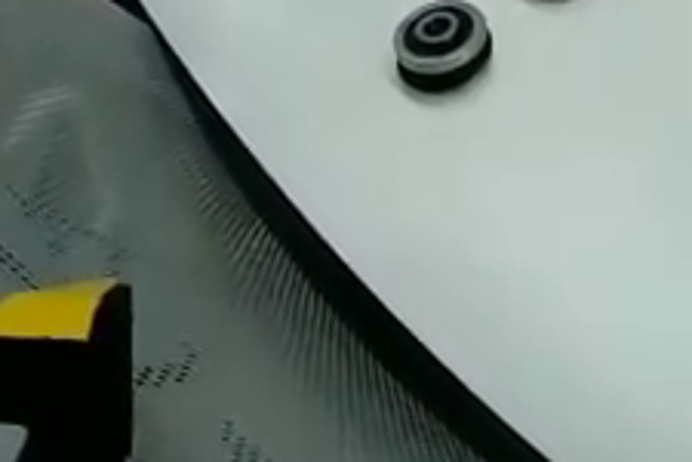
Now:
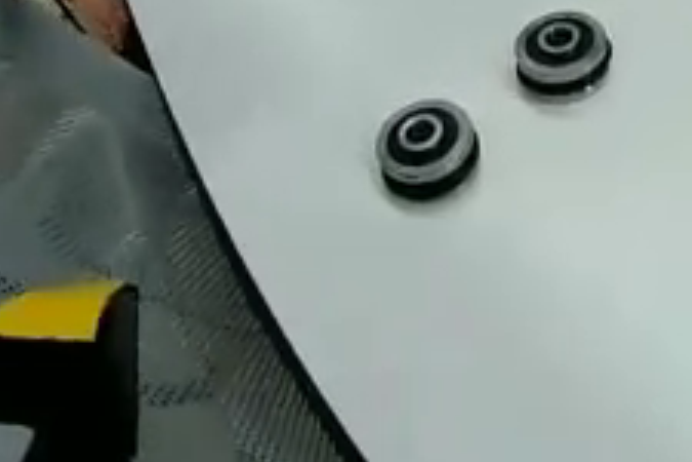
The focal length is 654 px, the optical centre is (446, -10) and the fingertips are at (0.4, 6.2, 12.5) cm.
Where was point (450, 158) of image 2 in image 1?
[465, 50]
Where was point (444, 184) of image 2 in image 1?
[460, 74]
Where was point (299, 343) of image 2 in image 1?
[333, 237]
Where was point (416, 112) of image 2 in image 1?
[432, 10]
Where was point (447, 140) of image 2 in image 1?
[462, 34]
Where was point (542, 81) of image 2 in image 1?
out of view
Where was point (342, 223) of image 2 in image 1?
[363, 121]
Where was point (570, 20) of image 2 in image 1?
out of view
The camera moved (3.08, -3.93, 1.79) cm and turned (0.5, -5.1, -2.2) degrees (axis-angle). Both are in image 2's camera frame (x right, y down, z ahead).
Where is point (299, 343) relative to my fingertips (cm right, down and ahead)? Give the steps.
Match in image 1: (333, 237)
Lens distortion: too large to triangulate
Estimated depth ≈ 21.8 cm
Right of the camera ≈ -5.6 cm
Down from the camera ≈ 13.4 cm
Offset = (right, down, depth) − fingertips = (-5.6, 13.4, 21.8) − (0.4, 6.2, 12.5) = (-6.0, 7.2, 9.3) cm
If I closed now, would that point be between the fingertips? no
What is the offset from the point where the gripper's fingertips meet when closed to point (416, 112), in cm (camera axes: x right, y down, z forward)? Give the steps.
Match in image 1: (432, 10)
Lens distortion: small
Corrected for the turn = (432, 10) rotated by (-0.5, 5.1, 2.2) degrees = (489, 16)
Parallax in y = 16 − 112 = -96 px
Pixels from centre = 16 − (-10) = 26 px
Depth = (focal length × move down − pixels from centre × move ahead) ÷ parallax = (654 × (-3.93) − 26 × 1.79) ÷ (-96) = (-2570.22 − 46.54) ÷ (-96) = -2616.76 ÷ (-96) = 27.3 cm
Right of the camera = (x − centre x) × depth ÷ focal length = (416 − 446) × 27.3 ÷ 654 = -1.3 cm
Down from the camera = (y − centre y) × depth ÷ focal length = (112 − (-10)) × 27.3 ÷ 654 = 5.1 cm
Offset = (right, down, depth) − fingertips = (-1.3, 5.1, 27.3) − (0.4, 6.2, 12.5) = (-1.7, -1.1, 14.8) cm
If I closed now, would that point be between the fingertips? no
